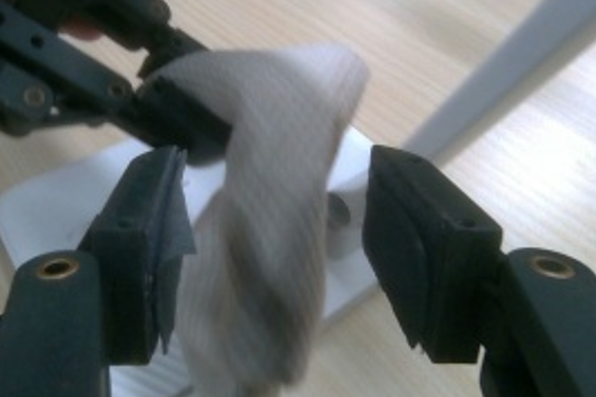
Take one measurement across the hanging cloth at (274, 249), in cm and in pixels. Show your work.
Real size ≈ 8.4 cm
Edges: (263, 52), (283, 382)
Size in the image = √((283 - 263)² + (382 - 52)²) = 331 px
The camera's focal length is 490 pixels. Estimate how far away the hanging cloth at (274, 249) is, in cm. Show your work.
Depth = focal length × real size / size in the image = 490 × 8.4 / 331 = 12.4 cm
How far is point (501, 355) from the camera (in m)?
0.068
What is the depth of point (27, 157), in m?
0.238
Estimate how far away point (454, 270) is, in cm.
7.0
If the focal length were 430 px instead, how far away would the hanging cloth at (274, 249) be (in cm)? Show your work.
Depth = focal length × real size / size in the image = 430 × 8.4 / 331 = 10.9 cm
